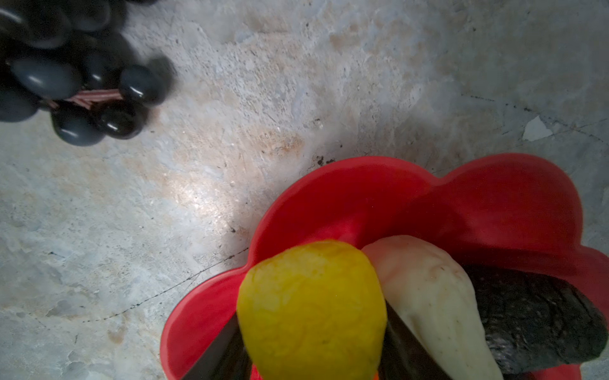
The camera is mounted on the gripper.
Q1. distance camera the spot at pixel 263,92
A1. 12.4 cm

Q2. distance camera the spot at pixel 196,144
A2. 12.8 cm

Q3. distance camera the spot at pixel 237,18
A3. 11.3 cm

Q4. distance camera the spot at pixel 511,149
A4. 14.7 cm

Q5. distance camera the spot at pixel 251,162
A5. 13.3 cm

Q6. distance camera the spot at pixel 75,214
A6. 13.4 cm

